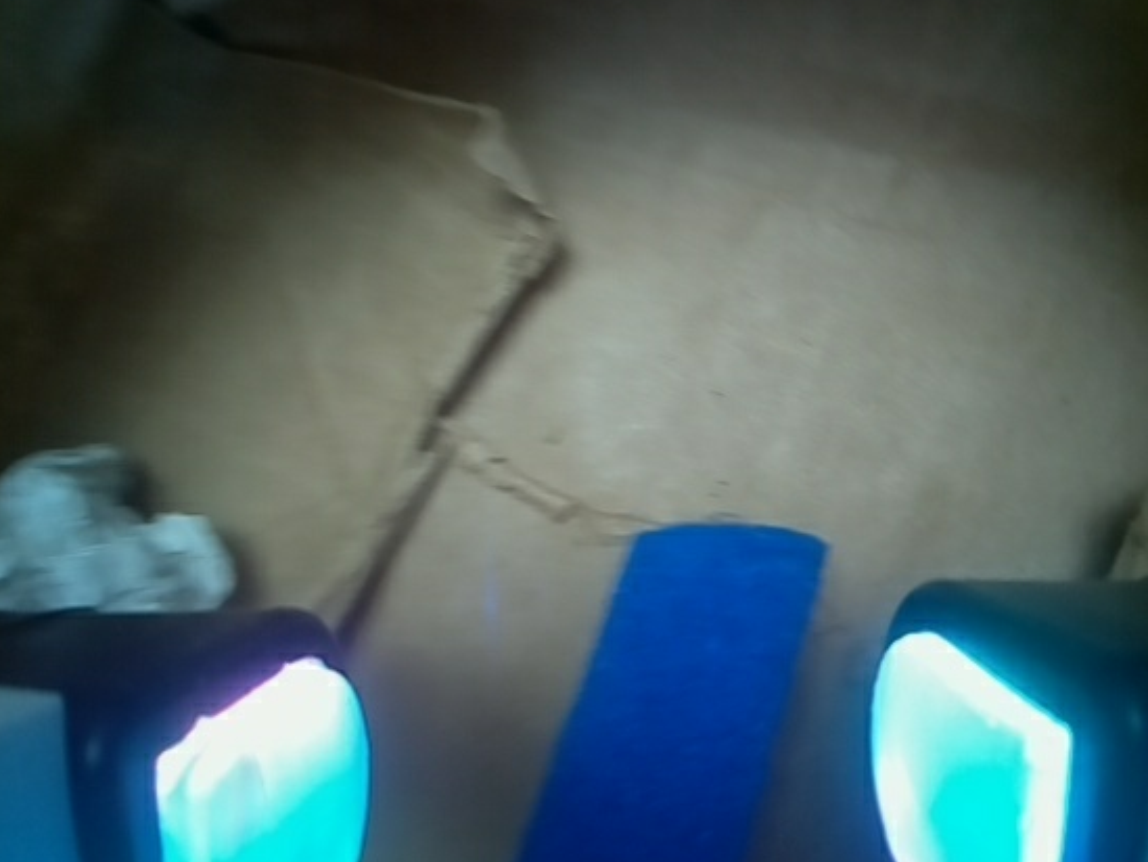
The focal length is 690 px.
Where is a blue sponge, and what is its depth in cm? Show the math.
Pixel: (661, 762)
Edges: (577, 697), (771, 749)
Span in pixels = sqrt((771 - 577)^2 + (749 - 697)^2) = 201 px
Physical span: about 3.0 cm
Distance from the camera = focal length * physical span / span in pixels = 690 * 3.0 / 201 = 10.3 cm
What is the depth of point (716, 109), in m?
0.117
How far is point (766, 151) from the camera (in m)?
0.115
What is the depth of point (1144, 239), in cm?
9.9
